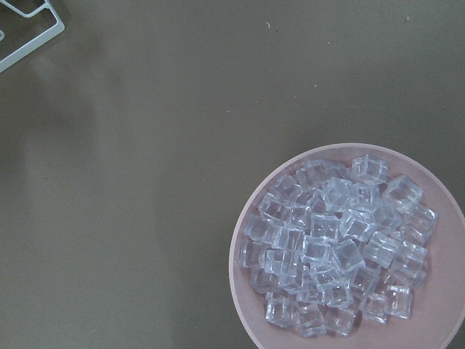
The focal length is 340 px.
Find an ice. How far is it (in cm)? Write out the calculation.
Pixel: (370, 170)
Edge pixels: (351, 166), (387, 172)
Size in the image = sqrt((387 - 351)^2 + (172 - 166)^2) = 36 px
Actual size: about 3.0 cm
Depth = focal length * actual size / size in the image = 340 * 3.0 / 36 = 28.3 cm
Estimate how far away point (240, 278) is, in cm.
29.6
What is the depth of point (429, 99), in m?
0.371
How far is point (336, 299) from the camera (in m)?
0.317
